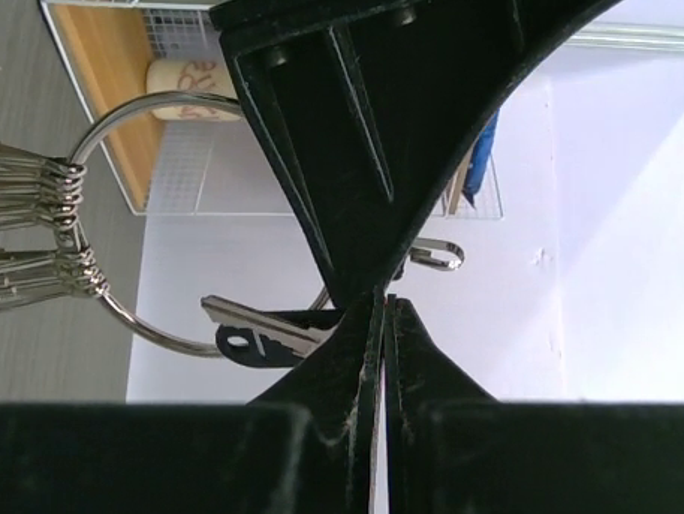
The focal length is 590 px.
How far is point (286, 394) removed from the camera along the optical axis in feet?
0.27

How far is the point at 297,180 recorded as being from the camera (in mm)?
151

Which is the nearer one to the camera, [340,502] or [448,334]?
[340,502]

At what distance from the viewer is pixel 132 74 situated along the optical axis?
0.70 meters

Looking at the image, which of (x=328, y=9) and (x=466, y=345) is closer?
(x=328, y=9)

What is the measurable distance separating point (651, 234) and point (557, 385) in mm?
263

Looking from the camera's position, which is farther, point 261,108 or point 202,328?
point 202,328

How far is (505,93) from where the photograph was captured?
129mm

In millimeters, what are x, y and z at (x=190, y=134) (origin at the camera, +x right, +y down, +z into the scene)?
(-214, -175, 845)

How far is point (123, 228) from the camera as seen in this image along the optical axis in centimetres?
73.4

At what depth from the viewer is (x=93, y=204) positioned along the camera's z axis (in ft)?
2.12

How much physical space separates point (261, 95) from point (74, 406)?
111 millimetres

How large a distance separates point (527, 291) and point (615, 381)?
170 millimetres

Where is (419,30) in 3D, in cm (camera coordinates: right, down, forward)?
(1.7, -5.1, 12.7)

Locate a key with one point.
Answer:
[262, 325]

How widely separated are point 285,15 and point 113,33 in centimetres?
60.9

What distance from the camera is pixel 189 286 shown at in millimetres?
816

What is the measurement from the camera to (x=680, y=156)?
2.747ft

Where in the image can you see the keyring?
(102, 141)
